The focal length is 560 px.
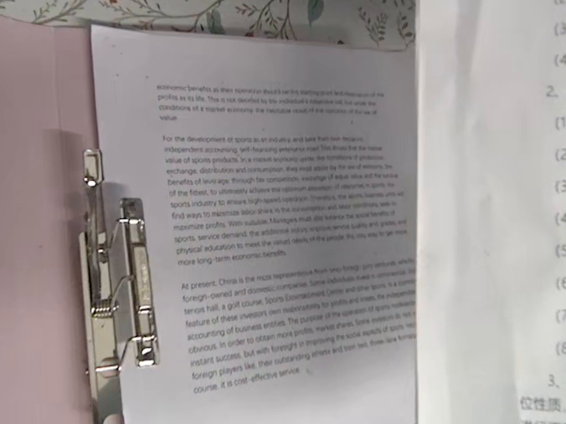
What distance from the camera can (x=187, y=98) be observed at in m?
0.296

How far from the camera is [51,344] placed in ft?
0.781

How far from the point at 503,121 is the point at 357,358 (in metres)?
0.148

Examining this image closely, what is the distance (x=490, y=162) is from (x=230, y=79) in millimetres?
160

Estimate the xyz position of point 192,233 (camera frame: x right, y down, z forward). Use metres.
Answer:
(-0.045, 0.010, 0.279)

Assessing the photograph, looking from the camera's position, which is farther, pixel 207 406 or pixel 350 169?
pixel 350 169

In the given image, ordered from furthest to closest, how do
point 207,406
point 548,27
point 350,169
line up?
point 350,169 → point 207,406 → point 548,27

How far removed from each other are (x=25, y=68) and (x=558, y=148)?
0.232 m

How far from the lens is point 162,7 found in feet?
1.072

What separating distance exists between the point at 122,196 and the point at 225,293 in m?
0.067

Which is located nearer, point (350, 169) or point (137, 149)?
point (137, 149)

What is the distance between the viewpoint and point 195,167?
0.290 metres

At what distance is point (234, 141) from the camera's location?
303 mm

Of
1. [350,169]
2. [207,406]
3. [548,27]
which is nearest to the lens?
[548,27]

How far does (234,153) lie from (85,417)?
0.140 meters

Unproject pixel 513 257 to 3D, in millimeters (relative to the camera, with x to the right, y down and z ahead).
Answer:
(78, 14, 196)

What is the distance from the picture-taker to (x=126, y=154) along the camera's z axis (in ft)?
0.902

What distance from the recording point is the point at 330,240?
1.026ft

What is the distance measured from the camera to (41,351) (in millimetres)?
235

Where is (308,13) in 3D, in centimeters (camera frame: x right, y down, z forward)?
(1.8, -13.5, 40.4)

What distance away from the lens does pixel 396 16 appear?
469 mm
